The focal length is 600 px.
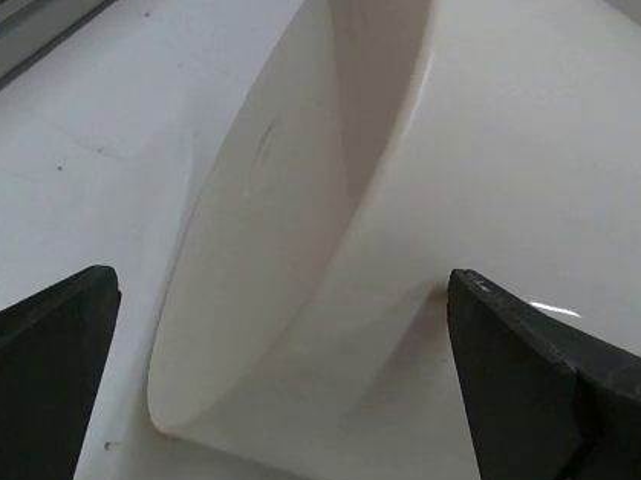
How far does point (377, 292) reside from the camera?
0.484ft

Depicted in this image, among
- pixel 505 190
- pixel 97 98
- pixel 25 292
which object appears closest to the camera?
pixel 505 190

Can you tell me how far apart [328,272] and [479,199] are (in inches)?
1.61

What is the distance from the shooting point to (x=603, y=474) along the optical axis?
0.07 metres

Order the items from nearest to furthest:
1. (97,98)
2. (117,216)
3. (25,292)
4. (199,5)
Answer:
(25,292) < (117,216) < (97,98) < (199,5)

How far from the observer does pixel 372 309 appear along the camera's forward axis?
0.490ft

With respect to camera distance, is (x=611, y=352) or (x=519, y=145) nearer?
(x=611, y=352)

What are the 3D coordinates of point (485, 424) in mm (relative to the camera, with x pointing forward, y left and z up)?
(122, -33, -36)

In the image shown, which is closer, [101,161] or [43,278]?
[43,278]

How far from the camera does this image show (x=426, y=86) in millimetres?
143

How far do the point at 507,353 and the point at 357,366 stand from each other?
5.7 cm

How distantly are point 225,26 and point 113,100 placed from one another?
0.435 ft

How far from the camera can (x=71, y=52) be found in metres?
0.39

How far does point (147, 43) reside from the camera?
16.74 inches

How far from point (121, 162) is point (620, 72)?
290 mm

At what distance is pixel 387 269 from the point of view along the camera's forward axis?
14.5 centimetres

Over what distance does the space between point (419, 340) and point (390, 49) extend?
7.9 centimetres

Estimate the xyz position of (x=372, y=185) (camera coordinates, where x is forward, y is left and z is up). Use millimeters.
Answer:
(141, -12, 13)

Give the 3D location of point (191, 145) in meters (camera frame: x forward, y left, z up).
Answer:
(0.405, 0.088, 0.064)

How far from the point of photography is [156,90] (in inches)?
16.16

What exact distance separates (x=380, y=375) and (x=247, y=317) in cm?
4.7

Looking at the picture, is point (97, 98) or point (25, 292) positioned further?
point (97, 98)

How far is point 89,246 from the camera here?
1.100 ft
